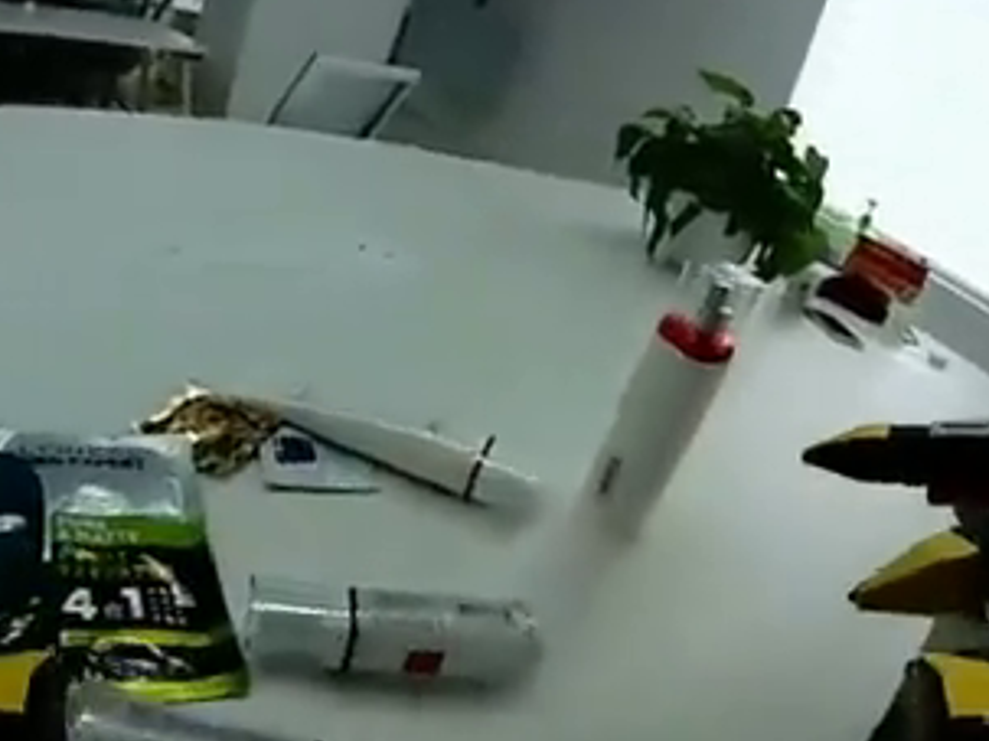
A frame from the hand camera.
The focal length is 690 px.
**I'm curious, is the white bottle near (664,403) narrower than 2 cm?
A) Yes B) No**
B

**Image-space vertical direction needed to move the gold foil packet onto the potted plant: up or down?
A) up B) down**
A

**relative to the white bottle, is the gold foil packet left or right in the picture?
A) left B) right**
A

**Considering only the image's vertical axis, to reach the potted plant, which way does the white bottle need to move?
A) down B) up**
B

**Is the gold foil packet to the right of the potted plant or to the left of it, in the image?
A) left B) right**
A

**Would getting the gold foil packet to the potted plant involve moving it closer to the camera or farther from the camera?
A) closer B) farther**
B

